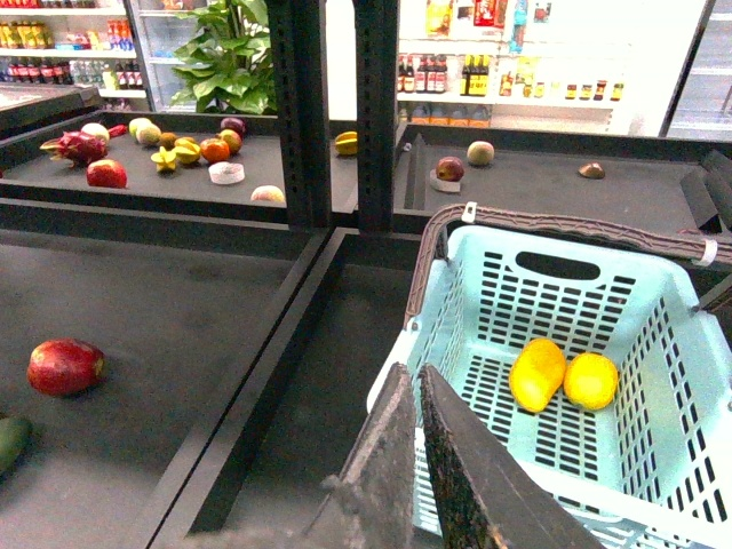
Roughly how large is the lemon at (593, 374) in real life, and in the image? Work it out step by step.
Real span ~ 7.1 cm
Opposite edges: (583, 406), (600, 355)
Apparent span = sqrt((600 - 583)**2 + (406 - 355)**2) = 54 px
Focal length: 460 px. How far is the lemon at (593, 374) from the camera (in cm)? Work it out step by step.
Distance from the camera = focal length * real span / apparent span = 460 * 7.1 / 54 = 60.5 cm
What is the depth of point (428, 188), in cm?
127.6
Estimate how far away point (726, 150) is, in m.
1.39
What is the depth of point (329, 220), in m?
0.95
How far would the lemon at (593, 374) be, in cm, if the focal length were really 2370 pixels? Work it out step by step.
Distance from the camera = focal length * real span / apparent span = 2370 * 7.1 / 54 = 311.6 cm
